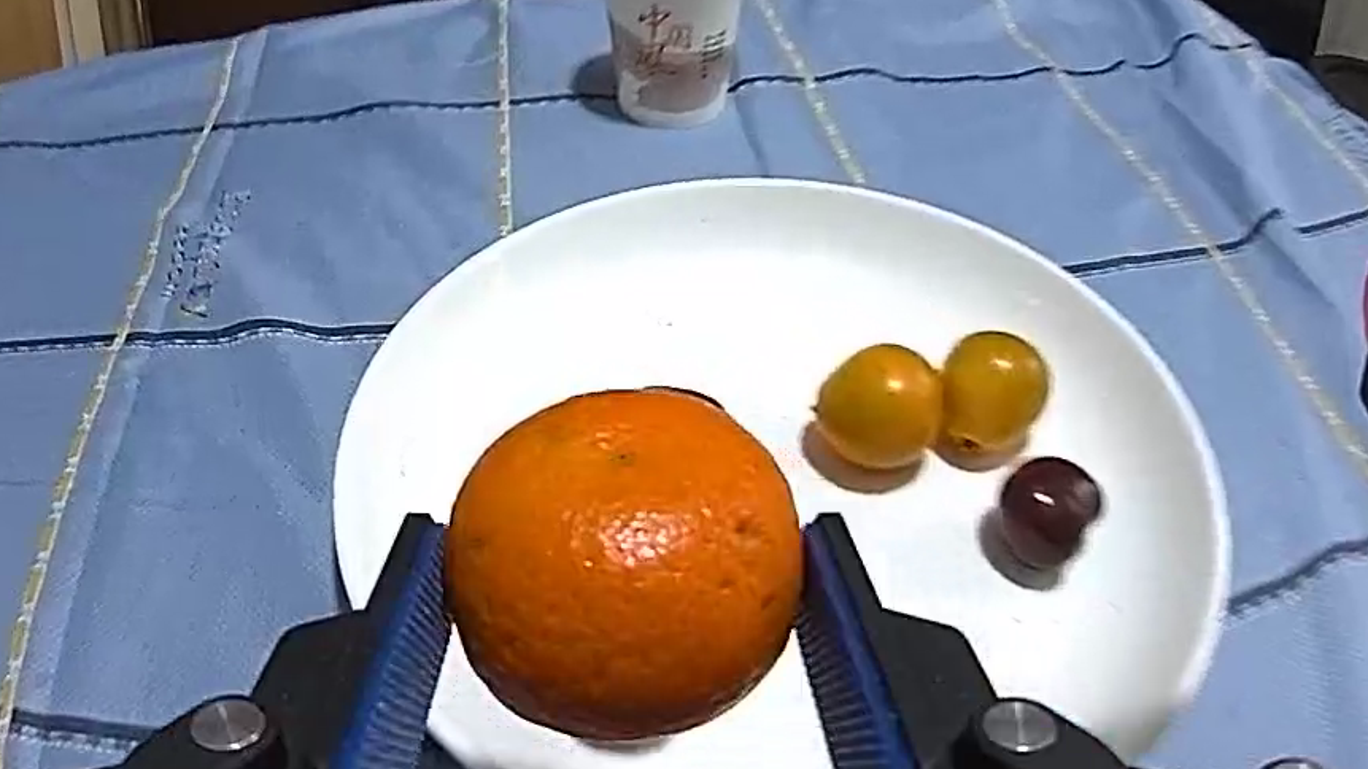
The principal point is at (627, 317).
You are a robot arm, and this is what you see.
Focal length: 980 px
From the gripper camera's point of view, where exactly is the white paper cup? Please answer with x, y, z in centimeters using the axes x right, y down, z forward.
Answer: (2.4, -12.4, 42.4)
